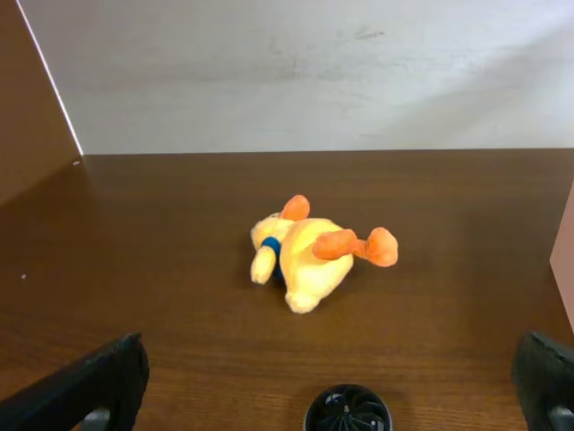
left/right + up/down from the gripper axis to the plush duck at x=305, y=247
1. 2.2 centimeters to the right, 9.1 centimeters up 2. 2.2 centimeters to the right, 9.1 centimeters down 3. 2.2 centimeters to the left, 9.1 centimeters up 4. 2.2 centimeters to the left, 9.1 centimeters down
4. 2.2 centimeters to the left, 9.1 centimeters down
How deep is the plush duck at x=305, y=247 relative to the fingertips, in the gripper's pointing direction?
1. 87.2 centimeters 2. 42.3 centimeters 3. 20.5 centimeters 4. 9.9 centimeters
3. 20.5 centimeters
